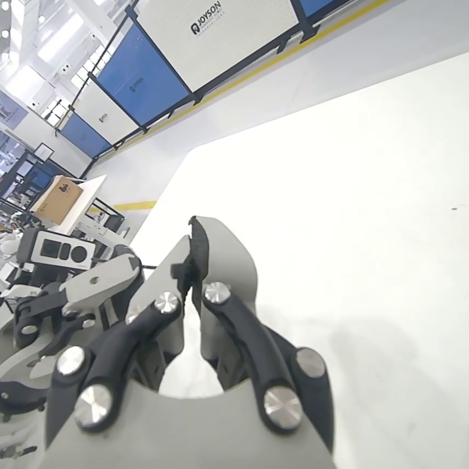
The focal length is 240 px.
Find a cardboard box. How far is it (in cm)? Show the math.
Pixel: (56, 200)
Opposite edges: (41, 221), (72, 180)
Span in the image = sqrt((72 - 41)^2 + (221 - 180)^2) = 51 px
True span: about 32.1 cm
Distance from the camera = focal length * true span / span in the image = 240 * 32.1 / 51 = 151.1 cm
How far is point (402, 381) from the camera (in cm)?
18.3
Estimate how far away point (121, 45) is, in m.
2.785
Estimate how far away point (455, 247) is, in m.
0.202
